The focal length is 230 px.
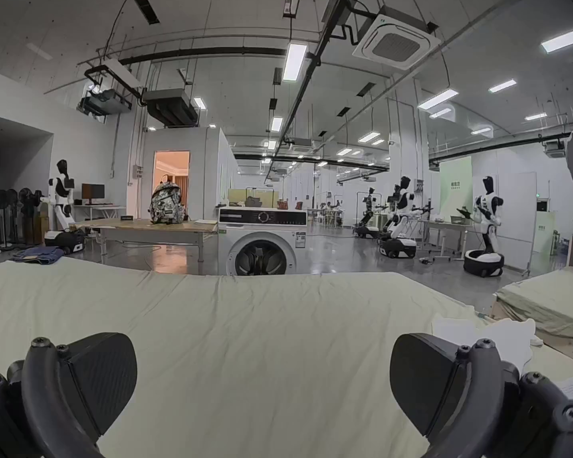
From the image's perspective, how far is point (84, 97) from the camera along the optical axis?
135.59 inches

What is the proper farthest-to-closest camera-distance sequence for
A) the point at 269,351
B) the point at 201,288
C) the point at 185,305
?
the point at 201,288 > the point at 185,305 > the point at 269,351

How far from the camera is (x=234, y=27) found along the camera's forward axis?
3385 mm

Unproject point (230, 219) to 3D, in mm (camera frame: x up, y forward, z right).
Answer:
(60, 1433, -363)

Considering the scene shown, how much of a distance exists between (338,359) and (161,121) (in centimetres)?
664.5

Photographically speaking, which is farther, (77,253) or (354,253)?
(354,253)

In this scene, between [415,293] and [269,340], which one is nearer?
[269,340]

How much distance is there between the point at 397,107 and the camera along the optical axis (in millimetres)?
5846

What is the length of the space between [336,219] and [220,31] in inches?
246.27

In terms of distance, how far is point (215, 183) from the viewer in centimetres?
611.5

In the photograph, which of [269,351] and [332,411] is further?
[269,351]

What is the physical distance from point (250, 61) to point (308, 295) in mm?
6990

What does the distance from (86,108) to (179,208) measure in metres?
5.788

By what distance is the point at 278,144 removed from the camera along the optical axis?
25.939ft

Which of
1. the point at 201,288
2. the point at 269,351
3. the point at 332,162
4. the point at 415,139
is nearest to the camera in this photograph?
the point at 269,351

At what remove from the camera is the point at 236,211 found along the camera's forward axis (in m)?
1.441

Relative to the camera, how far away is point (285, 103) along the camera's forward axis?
7856 mm

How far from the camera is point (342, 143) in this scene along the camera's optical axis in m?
8.113

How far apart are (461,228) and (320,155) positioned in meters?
5.808

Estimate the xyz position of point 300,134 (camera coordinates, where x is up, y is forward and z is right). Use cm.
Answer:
(366.3, 836.2, 61.4)

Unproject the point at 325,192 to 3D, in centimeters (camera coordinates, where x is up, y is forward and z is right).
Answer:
(122.5, 764.4, 133.4)

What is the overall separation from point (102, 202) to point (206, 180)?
2.992 m

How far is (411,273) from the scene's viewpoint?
10.294ft
